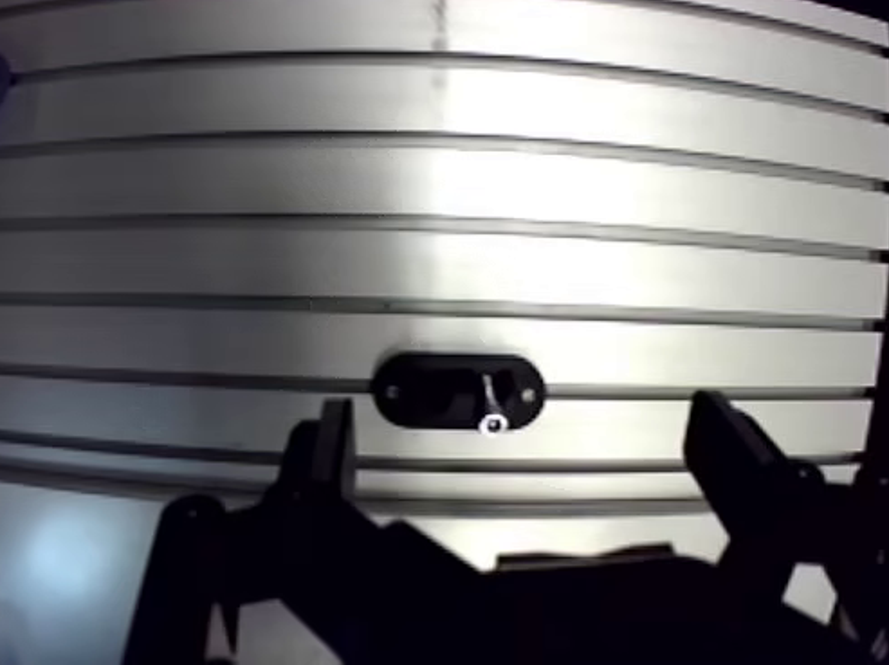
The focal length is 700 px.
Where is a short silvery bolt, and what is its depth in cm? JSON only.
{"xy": [493, 406], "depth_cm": 37.9}
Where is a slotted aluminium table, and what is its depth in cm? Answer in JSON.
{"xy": [361, 184], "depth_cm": 40.2}
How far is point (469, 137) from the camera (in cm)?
40.1
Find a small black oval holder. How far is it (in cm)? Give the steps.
Location: (426, 391)
Opposite edges: (368, 388), (547, 394)
Span in the image = √((547 − 368)² + (394 − 388)²) = 179 px
True span ≈ 10.7 cm
Depth = focal length × true span ÷ span in the image = 700 × 10.7 ÷ 179 = 41.8 cm
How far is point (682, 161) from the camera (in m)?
0.40
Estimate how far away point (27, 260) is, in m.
0.41
